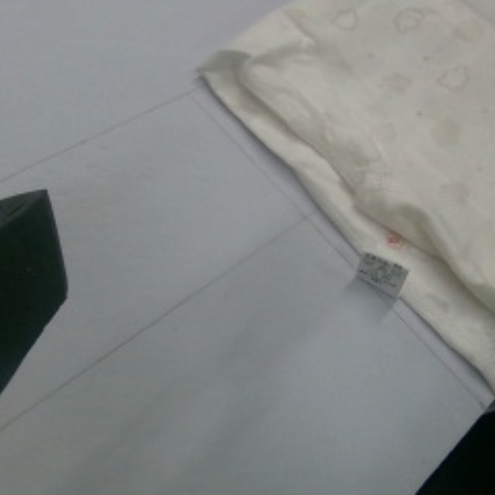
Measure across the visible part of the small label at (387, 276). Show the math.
True size ≈ 2.0 cm
Opposite edges: (359, 262), (404, 285)
Size in the image = √((404 - 359)² + (285 - 262)²) = 51 px
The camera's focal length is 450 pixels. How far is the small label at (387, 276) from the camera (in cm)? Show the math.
Depth = focal length × true size / size in the image = 450 × 2.0 / 51 = 17.6 cm
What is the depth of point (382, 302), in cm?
19.1
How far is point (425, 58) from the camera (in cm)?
25.4
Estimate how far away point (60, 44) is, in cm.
23.8
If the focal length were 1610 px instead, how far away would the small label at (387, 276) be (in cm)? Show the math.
Depth = focal length × true size / size in the image = 1610 × 2.0 / 51 = 63.1 cm
